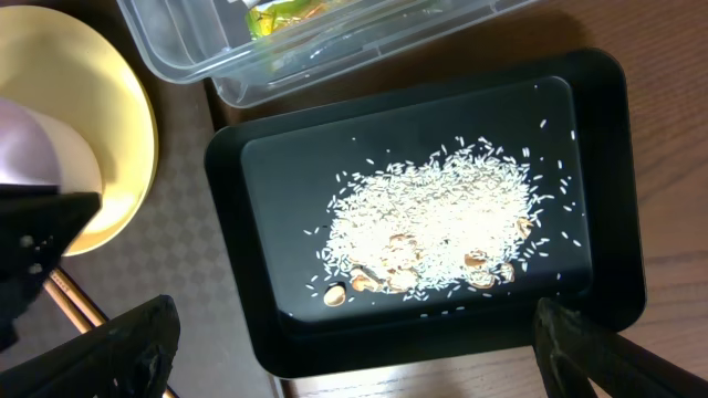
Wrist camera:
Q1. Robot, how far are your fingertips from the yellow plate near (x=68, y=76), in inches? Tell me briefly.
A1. Distance is 12.2 in.

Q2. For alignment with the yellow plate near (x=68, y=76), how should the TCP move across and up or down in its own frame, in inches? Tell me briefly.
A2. Go 8.7 in left and 1.7 in up.

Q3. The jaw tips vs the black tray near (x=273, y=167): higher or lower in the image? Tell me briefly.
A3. In the image, the jaw tips appear lower than the black tray near (x=273, y=167).

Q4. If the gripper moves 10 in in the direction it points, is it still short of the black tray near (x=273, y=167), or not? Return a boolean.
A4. false

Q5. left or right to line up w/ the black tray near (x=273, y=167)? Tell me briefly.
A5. Left!

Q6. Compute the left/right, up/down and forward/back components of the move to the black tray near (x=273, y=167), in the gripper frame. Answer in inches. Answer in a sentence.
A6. Move the gripper 2.4 in left, 0.9 in down and 7.4 in forward.

